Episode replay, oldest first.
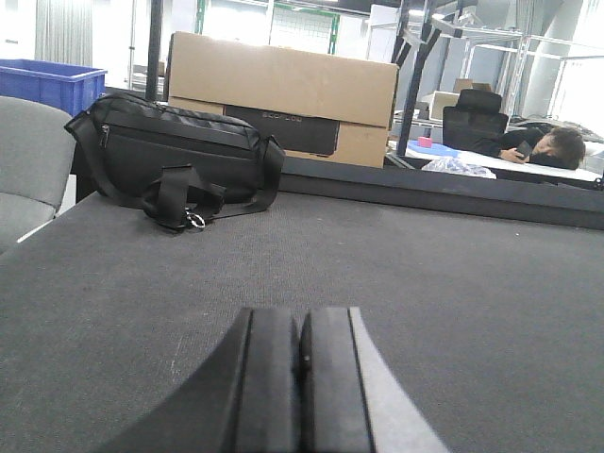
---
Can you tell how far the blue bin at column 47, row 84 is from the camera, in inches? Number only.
54.1
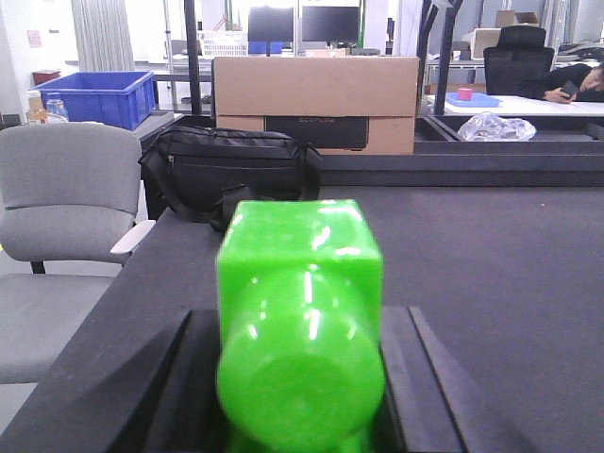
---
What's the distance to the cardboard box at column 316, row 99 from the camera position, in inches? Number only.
40.0
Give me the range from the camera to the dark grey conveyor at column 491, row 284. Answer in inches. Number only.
26.6
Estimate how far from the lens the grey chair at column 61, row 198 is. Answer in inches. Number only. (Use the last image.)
52.9
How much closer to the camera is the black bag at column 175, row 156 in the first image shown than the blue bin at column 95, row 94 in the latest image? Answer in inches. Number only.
30.2
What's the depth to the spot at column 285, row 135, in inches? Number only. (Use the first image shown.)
36.7
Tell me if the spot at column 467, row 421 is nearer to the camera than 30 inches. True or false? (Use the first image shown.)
true
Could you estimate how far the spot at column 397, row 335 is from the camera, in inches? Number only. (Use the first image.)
18.0
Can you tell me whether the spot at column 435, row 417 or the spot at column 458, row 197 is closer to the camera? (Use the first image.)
spot at column 435, row 417
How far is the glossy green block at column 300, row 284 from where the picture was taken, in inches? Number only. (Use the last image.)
3.2
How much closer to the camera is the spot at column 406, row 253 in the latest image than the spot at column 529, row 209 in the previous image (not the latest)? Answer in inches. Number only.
8.4
